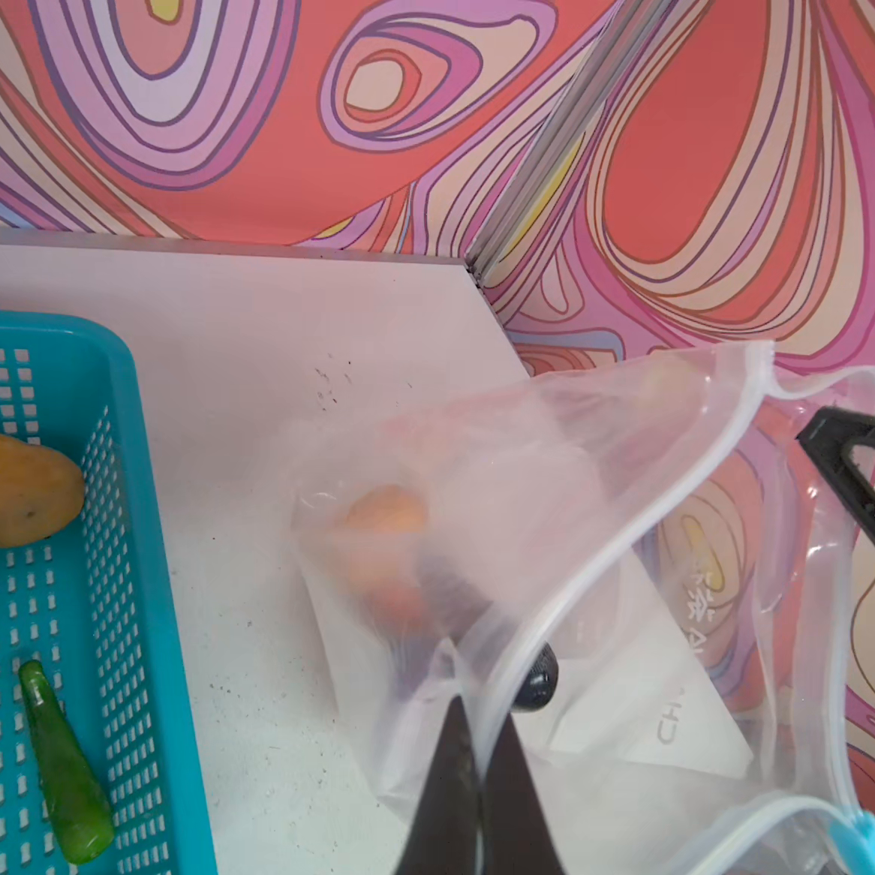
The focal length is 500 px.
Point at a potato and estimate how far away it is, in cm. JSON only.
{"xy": [1, 489], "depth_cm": 28.7}
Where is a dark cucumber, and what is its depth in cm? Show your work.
Pixel: (82, 814)
Endpoints: (18, 676), (98, 855)
Apparent span = √((98 − 18)² + (855 − 676)²) = 196 px
Physical span ≈ 9.9 cm
Depth = focal length × physical span / apparent span = 500 × 9.9 / 196 = 25.3 cm
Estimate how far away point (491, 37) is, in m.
0.540
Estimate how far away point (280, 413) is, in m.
0.472
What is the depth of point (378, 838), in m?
0.343
